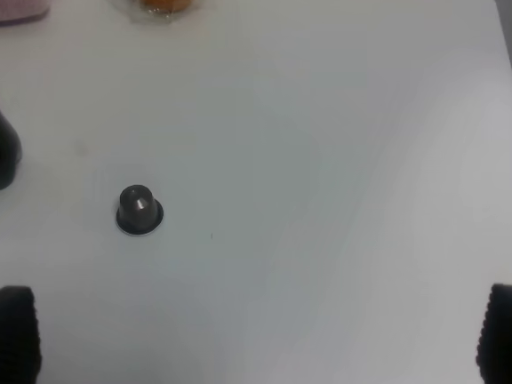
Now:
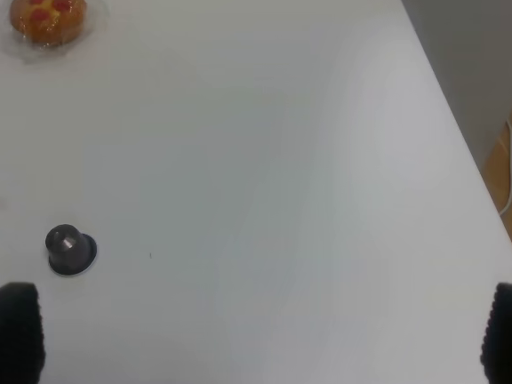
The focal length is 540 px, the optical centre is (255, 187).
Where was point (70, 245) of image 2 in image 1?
[142, 207]
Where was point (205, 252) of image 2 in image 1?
[265, 247]
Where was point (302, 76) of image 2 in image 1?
[395, 98]
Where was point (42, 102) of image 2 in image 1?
[140, 63]
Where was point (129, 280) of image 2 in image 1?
[187, 254]
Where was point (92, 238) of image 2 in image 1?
[160, 205]
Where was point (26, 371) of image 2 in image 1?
on the gripper
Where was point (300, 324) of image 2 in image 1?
[343, 342]
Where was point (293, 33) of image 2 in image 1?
[395, 54]
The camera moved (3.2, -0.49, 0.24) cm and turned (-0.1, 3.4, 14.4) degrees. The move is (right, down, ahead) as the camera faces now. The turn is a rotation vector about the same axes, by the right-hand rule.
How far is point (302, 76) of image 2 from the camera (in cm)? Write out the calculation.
In image 1: (395, 98)
Lens distortion: small
Without the rotation = (395, 98) rotated by (0.1, -3.4, -14.4) degrees = (335, 70)
Disparity in x = 335 − 302 = 33 px
Pixels from centre = 335 − 255 = 80 px
Depth = (focal length × move right − pixels from centre × move ahead) ÷ disparity = (540 × 3.2 − 80 × 0.24) ÷ 33 = (1728 − 19.2) ÷ 33 = 1708.8 ÷ 33 = 51.8 cm
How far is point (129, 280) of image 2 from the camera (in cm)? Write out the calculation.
In image 1: (187, 254)
Lens distortion: small
Without the rotation = (187, 254) rotated by (0.1, -3.4, -14.4) degrees = (173, 273)
Disparity in x = 173 − 129 = 44 px
Pixels from centre = 173 − 255 = -82 px
Depth = (focal length × move right − pixels from centre × move ahead) ÷ disparity = (540 × 3.2 − (-82) × 0.24) ÷ 44 = (1728 − (-19.68)) ÷ 44 = 1747.68 ÷ 44 = 39.7 cm
